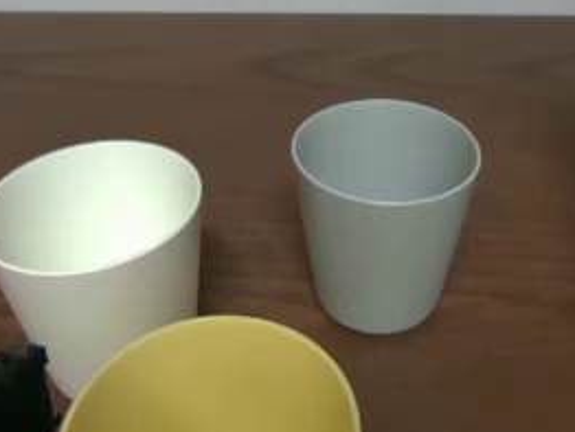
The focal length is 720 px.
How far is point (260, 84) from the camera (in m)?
0.500
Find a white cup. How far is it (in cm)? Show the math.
Location: (385, 154)
Edges: (386, 99), (386, 332)
Size in the image = 332 - 99 = 233 px
True size ≈ 10.2 cm
Distance from the camera = focal length × true size / size in the image = 720 × 10.2 / 233 = 31.5 cm
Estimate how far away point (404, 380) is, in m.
0.295
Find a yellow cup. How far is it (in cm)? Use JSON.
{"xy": [209, 428], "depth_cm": 22.7}
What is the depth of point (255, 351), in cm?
21.3
